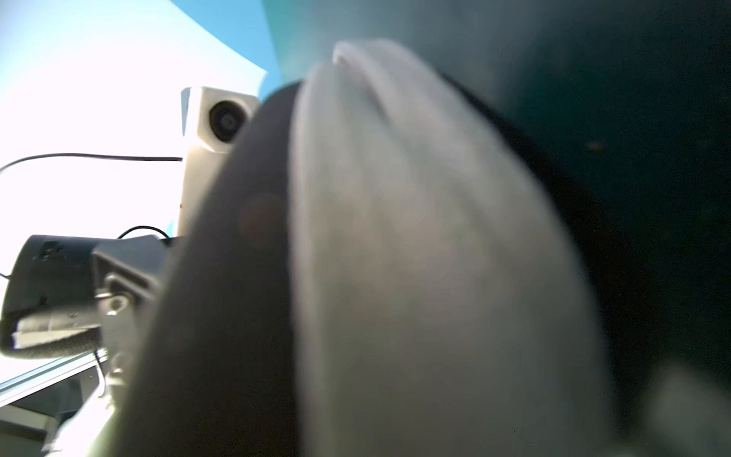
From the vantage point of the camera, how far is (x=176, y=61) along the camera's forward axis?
1.272 ft

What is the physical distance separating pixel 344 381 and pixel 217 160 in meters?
0.122

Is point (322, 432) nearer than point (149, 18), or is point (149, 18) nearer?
point (322, 432)

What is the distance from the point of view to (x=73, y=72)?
363 mm

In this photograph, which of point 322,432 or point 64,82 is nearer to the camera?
point 322,432

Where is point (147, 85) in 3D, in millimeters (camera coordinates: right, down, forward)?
(-335, -187, 393)

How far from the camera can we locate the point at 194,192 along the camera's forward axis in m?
0.136

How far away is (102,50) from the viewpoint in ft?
1.178

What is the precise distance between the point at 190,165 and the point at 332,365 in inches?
4.83

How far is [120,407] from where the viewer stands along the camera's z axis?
0.181 ft

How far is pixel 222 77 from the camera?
41.3cm

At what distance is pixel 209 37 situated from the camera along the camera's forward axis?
0.381 metres

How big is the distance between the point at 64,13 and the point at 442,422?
571 millimetres

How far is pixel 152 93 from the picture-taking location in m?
0.400

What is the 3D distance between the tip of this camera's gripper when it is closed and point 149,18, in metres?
0.500

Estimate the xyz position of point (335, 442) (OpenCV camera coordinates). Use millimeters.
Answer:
(-6, 43, 52)

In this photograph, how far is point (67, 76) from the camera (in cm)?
36.3

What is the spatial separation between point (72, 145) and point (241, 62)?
292mm

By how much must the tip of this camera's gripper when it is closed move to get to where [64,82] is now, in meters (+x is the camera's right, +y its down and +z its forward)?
(-0.430, -0.228, 0.270)

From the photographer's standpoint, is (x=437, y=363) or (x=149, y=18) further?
(x=149, y=18)

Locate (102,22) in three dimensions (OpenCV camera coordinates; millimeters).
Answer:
(-355, -243, 345)

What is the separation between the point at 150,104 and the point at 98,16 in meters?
0.107

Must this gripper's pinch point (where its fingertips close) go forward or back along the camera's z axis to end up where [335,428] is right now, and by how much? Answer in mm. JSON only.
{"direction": "back", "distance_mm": 42}

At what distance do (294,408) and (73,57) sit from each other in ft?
1.809
